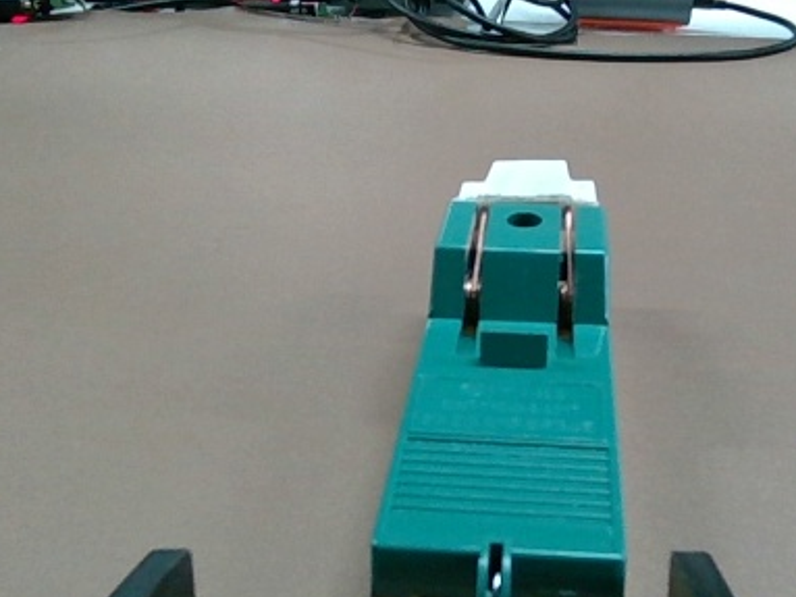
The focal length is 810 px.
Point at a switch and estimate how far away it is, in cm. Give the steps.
Pixel: (506, 442)
Endpoints: (404, 414), (616, 414)
Span in the image = 616 − 404 = 212 px
Physical span ≈ 4.2 cm
Depth = focal length × physical span / span in the image = 810 × 4.2 / 212 = 16.0 cm
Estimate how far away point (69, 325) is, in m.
0.24
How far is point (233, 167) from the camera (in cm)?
35.3
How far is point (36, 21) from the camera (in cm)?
59.5
